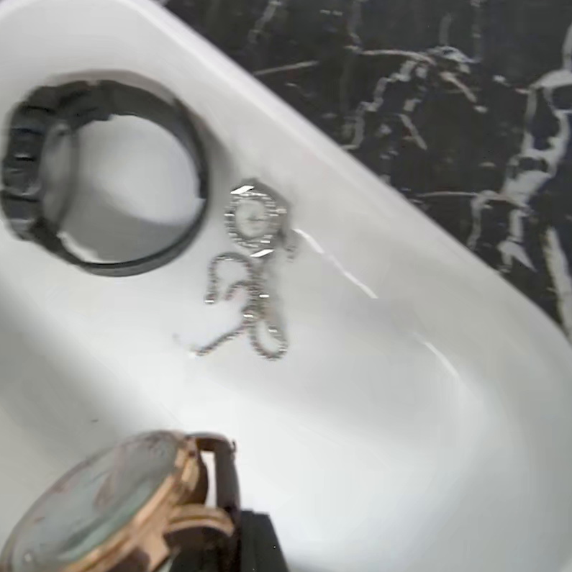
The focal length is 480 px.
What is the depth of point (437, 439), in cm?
19.5
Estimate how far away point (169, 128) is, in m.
0.220
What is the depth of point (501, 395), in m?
0.183
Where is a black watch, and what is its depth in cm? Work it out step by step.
Location: (39, 165)
Edge pixels: (3, 155), (207, 200)
Span in the image = sqrt((207 - 3)**2 + (200 - 155)**2) = 209 px
True span ~ 8.3 cm
Depth = focal length * true span / span in the image = 480 * 8.3 / 209 = 19.1 cm
